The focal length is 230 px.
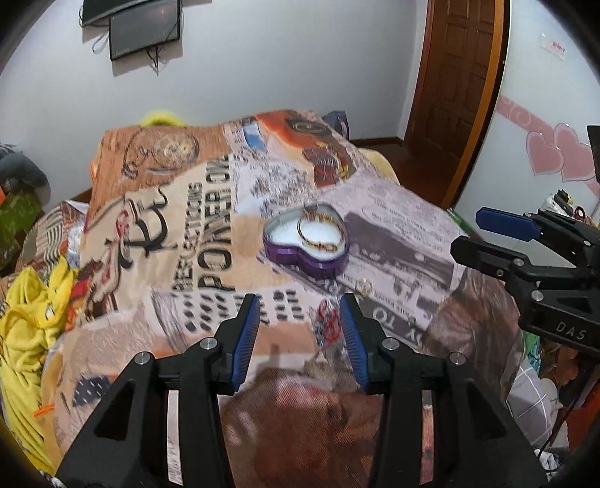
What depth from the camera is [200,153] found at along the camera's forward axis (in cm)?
51.0

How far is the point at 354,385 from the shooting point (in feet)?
0.52

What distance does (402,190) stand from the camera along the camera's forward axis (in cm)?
39.3

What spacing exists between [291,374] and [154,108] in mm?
1414

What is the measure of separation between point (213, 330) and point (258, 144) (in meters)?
0.57

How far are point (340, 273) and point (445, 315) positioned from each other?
0.13 meters

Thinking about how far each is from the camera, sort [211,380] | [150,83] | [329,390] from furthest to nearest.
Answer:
[150,83] → [329,390] → [211,380]

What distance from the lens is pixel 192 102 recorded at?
41.03 inches

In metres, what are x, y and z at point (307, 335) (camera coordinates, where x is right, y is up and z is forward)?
(0.006, -0.085, 0.198)

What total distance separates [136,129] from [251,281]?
57.8 centimetres

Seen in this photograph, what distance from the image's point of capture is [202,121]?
1.16 meters

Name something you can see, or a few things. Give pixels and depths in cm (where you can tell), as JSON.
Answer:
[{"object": "printed blanket", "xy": [195, 233], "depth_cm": 28.2}, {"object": "wooden door", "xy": [450, 94], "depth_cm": 125.8}, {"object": "purple heart-shaped box", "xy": [300, 260], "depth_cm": 24.6}, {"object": "gold bracelet", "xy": [319, 234]}]

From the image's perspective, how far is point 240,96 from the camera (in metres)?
1.16

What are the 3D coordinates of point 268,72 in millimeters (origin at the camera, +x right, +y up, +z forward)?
(-195, 1024, 1115)

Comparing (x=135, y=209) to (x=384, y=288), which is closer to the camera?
(x=384, y=288)

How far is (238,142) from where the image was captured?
2.103 feet

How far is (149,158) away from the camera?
1.451ft

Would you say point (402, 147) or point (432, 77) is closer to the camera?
point (432, 77)
